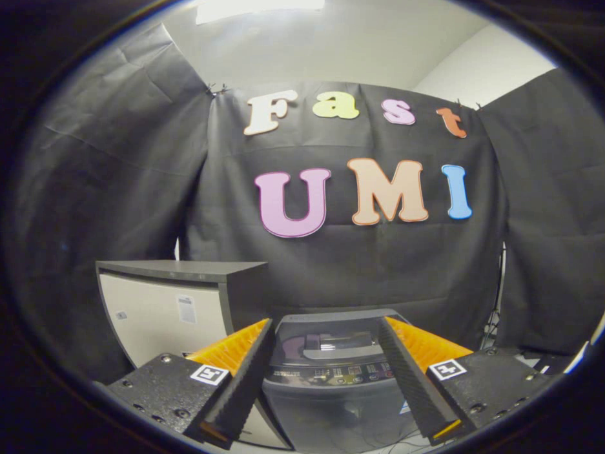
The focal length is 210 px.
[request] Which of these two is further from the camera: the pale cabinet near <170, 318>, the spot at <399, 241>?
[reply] spot at <399, 241>
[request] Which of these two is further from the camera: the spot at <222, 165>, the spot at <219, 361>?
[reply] spot at <222, 165>
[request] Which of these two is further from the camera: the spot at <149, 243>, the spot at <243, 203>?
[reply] spot at <243, 203>
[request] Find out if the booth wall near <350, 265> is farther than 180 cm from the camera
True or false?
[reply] false
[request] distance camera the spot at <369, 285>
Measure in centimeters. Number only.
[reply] 74.9
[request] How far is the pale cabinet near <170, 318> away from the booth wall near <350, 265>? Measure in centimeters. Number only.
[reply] 64.5
